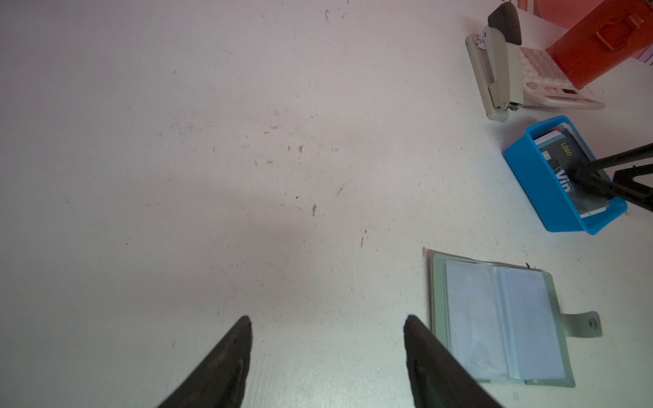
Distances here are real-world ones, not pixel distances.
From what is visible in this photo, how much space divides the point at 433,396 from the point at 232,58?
1.024 feet

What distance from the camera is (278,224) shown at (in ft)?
0.699

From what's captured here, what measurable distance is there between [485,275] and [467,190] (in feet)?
0.308

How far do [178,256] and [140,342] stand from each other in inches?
2.32

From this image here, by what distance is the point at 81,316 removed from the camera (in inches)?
6.37

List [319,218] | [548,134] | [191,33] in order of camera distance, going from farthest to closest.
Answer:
[548,134] > [191,33] > [319,218]

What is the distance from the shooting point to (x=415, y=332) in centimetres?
8.3

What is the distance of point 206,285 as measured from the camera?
0.607 ft

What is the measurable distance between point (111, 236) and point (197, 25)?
0.750 ft

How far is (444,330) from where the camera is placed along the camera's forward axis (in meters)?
0.211

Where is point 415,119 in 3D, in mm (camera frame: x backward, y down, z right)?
(-294, -98, 112)

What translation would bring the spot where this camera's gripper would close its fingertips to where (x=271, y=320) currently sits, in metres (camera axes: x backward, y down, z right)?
(-0.094, 0.041, -0.047)

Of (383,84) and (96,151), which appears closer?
(96,151)

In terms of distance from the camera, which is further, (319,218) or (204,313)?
(319,218)

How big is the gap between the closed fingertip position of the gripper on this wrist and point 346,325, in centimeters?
11.9

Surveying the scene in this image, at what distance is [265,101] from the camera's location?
0.250m

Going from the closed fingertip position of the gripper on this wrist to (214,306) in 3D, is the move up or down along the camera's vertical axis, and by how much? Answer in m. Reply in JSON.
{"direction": "down", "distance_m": 0.028}

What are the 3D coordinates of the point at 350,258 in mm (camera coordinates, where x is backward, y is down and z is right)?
(-219, 52, 21)

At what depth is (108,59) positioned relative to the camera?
8.77 inches

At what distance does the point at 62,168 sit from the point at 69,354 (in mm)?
133

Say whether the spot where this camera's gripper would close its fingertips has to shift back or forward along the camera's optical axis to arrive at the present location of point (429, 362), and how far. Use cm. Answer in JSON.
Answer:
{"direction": "back", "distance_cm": 2.2}

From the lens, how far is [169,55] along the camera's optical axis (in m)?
0.240

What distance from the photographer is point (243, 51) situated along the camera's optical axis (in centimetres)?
26.4

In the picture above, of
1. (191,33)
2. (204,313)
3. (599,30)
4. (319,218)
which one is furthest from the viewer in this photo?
(599,30)

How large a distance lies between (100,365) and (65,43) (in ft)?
0.889

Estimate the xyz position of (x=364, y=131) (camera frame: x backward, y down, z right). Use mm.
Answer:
(-269, -76, 42)

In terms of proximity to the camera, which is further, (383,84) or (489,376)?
(383,84)
